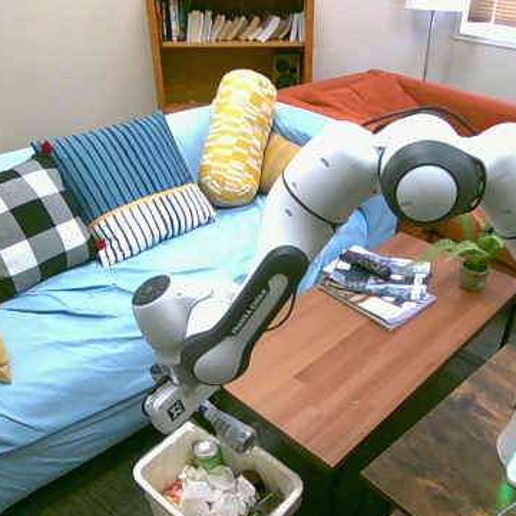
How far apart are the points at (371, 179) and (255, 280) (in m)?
0.203
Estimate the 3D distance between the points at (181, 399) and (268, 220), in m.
0.378
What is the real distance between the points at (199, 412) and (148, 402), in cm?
11.8
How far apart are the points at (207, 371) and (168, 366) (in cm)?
13.7
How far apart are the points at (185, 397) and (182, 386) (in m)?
0.027
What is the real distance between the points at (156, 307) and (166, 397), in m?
0.176
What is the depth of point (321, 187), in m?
0.735
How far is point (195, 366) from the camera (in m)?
0.815
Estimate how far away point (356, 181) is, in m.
0.735
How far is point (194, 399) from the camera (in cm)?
99.2
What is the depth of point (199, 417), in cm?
102.7
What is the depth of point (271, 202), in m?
0.778
